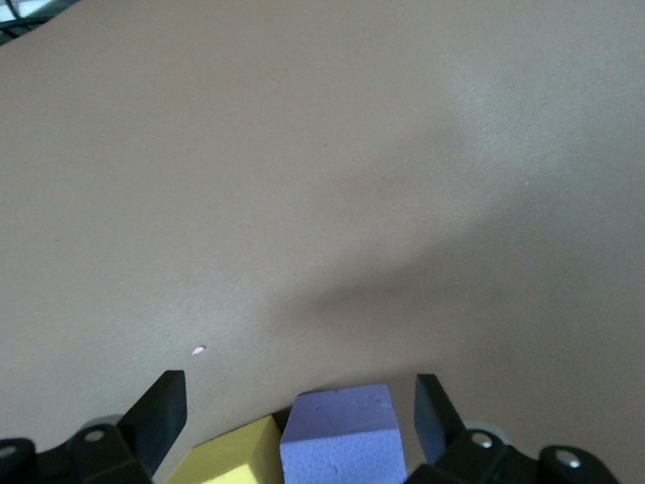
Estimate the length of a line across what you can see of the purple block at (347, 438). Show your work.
Actual size ~ 5.9 cm
Edge pixels: (280, 447), (399, 432)
Size in the image = sqrt((399 - 280)**2 + (447 - 432)**2) = 120 px
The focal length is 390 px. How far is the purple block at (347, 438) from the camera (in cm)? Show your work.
Depth = focal length * actual size / size in the image = 390 * 5.9 / 120 = 19.2 cm
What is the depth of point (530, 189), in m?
0.24
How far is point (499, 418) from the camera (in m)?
0.25
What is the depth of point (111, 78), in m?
0.26
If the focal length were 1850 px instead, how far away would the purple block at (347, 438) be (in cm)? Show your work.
Depth = focal length * actual size / size in the image = 1850 * 5.9 / 120 = 91.0 cm
